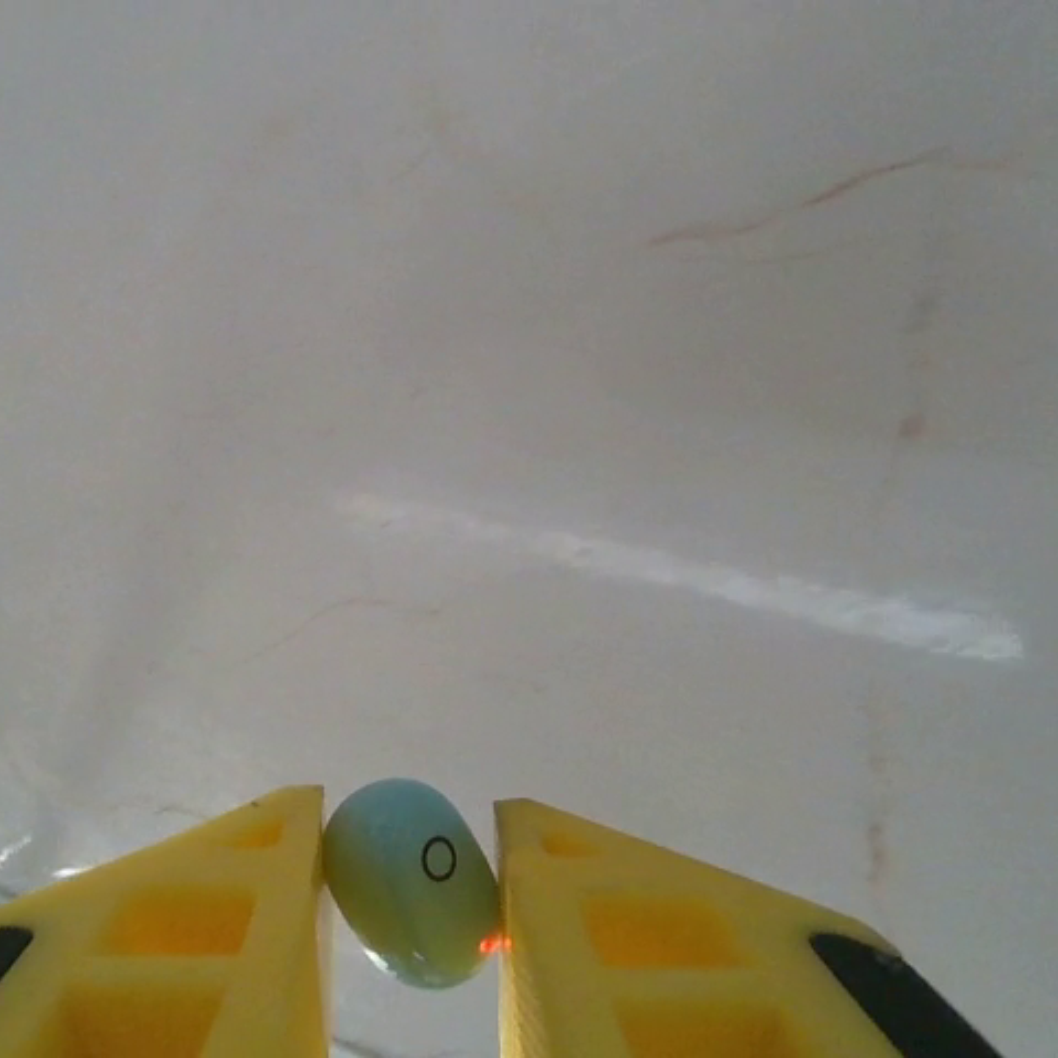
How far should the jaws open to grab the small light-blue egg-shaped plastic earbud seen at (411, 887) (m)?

0.015 m

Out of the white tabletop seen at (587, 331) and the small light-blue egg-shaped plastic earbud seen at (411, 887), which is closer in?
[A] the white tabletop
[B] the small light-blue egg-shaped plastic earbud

B

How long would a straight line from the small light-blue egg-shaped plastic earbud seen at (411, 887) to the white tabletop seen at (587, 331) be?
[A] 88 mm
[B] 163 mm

A

